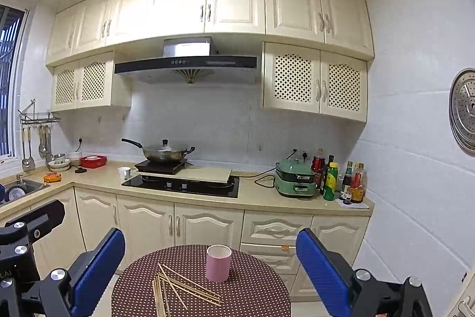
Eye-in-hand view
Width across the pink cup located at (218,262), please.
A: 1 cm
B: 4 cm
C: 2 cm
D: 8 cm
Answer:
D: 8 cm
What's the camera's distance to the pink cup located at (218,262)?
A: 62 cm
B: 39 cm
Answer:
A: 62 cm
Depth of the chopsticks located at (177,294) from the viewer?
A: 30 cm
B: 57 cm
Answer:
B: 57 cm
